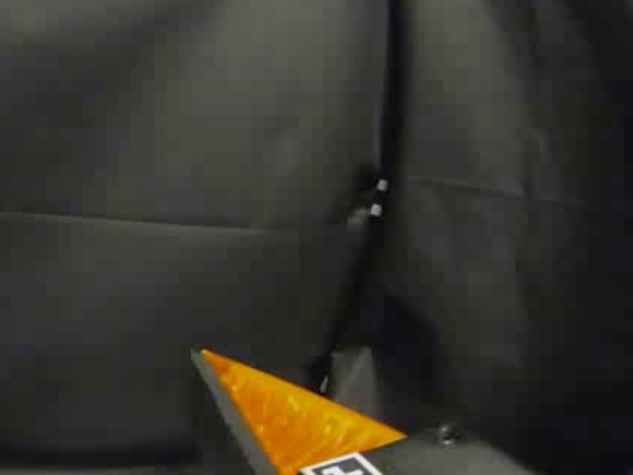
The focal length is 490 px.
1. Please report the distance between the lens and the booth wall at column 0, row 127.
Approximately 486 mm
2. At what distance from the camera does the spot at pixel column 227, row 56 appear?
Approximately 638 mm
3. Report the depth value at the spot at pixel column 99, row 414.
Approximately 686 mm
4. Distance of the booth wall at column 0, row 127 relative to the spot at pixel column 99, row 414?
Approximately 527 mm
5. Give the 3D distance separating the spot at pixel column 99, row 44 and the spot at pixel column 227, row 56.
Approximately 183 mm
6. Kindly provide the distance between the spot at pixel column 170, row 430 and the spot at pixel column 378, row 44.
Approximately 812 mm
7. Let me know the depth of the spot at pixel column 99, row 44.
Approximately 532 mm
